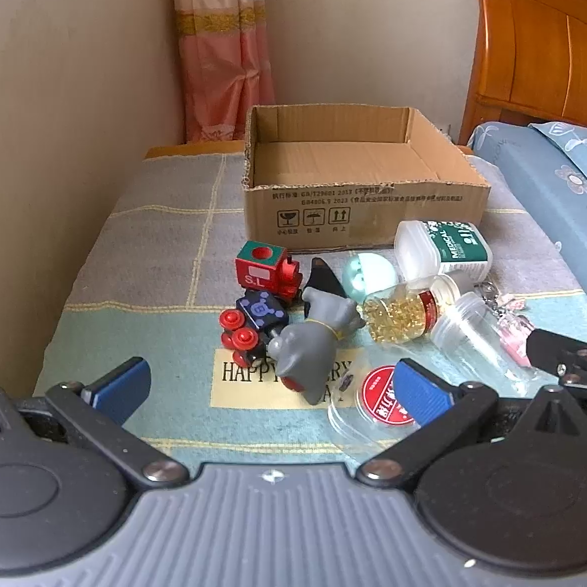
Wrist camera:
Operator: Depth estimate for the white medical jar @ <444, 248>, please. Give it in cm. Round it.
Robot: about 31cm
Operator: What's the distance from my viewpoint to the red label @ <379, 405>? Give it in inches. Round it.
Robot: about 8in
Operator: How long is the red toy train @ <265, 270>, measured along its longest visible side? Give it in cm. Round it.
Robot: about 6cm
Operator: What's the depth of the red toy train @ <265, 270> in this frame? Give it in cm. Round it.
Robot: about 30cm
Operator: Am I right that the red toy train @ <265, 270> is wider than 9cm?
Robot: no
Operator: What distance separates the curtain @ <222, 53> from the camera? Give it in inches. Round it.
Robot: about 31in
